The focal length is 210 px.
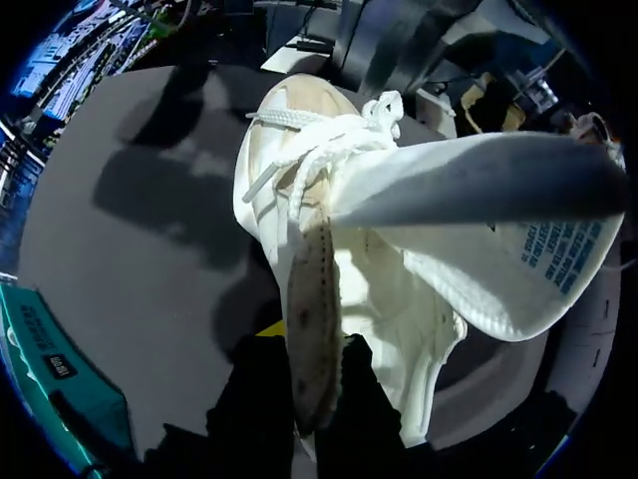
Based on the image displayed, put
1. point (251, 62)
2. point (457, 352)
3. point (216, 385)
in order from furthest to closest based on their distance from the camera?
point (251, 62)
point (457, 352)
point (216, 385)

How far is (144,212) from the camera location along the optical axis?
217 millimetres

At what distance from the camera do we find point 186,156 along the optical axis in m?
0.24

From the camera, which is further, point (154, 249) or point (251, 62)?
point (251, 62)

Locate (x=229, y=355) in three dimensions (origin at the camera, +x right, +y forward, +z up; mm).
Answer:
(-93, 199, -132)

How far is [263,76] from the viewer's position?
0.959 ft

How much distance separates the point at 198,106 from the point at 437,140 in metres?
0.43

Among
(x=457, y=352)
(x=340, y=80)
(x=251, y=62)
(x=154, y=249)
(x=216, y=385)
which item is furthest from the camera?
(x=340, y=80)

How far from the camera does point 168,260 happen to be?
211 mm

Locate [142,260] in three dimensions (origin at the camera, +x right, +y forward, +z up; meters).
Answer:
(-0.218, 0.204, -0.028)

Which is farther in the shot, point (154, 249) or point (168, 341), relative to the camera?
point (154, 249)

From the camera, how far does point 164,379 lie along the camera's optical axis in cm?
17.4

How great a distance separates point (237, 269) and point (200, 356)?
0.12 m

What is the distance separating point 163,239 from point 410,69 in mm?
731

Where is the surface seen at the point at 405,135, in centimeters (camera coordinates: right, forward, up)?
(15.7, 30.1, 17.5)

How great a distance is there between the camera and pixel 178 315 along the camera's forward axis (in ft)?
0.66

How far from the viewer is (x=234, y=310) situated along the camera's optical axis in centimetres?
21.2

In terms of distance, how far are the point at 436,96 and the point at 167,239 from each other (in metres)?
1.12

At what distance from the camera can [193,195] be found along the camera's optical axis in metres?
0.23

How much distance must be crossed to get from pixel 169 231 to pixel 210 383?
7.60 inches

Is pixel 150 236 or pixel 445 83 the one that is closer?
pixel 150 236

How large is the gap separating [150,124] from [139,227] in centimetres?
19.4

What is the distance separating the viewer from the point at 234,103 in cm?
27.1
